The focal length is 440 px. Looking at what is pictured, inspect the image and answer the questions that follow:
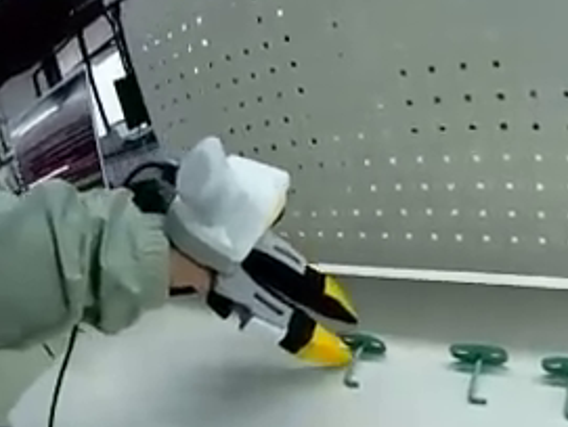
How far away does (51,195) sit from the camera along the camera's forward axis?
27.6 centimetres

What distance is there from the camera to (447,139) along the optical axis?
1.112 ft

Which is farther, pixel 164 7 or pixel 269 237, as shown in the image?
pixel 164 7

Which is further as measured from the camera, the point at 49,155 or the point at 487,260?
the point at 49,155

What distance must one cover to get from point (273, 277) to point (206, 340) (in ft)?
0.474

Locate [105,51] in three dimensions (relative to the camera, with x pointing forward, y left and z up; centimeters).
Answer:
(528.3, 246.1, 215.3)

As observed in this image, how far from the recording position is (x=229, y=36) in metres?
0.420

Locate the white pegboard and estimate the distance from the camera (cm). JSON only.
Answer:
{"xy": [554, 82], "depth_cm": 26.6}

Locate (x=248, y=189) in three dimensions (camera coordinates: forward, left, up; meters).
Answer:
(0.285, 0.023, 0.016)

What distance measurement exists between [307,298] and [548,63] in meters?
0.268

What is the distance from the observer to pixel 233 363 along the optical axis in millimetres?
404

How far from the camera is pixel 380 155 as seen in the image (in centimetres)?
38.4

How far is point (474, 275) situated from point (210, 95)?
13.05 inches

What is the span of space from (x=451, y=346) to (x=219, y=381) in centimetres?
21.2

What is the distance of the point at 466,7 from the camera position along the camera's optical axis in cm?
28.1

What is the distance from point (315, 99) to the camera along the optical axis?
397 millimetres

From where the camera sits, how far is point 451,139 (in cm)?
33.6

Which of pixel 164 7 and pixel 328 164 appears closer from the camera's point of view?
pixel 328 164
